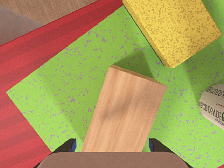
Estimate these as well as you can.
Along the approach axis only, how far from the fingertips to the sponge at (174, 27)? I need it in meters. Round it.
0.06 m
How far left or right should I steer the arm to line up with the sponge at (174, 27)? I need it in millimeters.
right 70 mm
